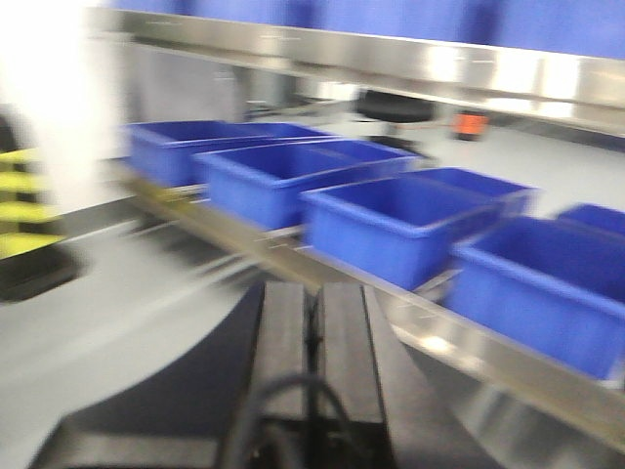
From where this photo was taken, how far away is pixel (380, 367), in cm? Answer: 9.0
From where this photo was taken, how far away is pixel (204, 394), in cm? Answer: 7.3
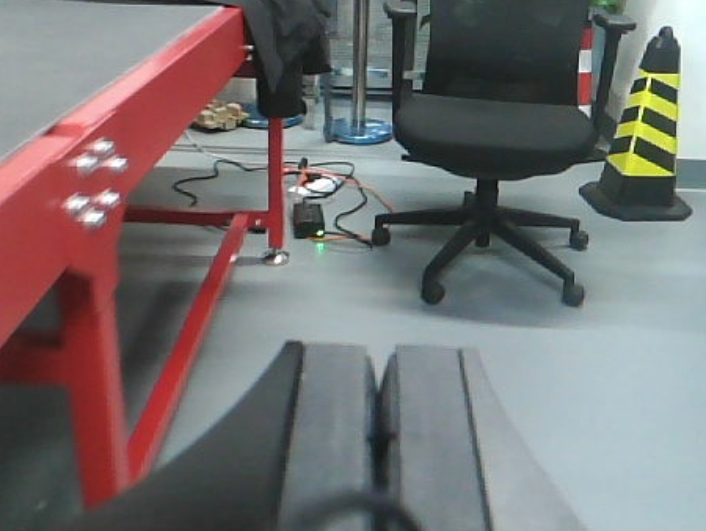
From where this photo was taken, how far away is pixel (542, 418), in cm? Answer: 156.6
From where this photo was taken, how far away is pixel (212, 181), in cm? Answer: 269.6
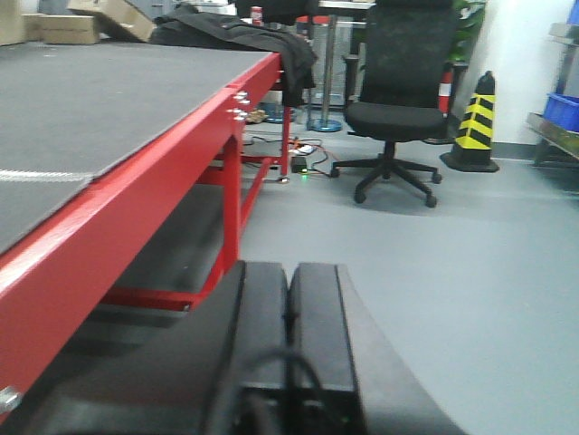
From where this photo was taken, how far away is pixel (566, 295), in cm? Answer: 167.5
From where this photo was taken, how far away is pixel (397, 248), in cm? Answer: 194.5
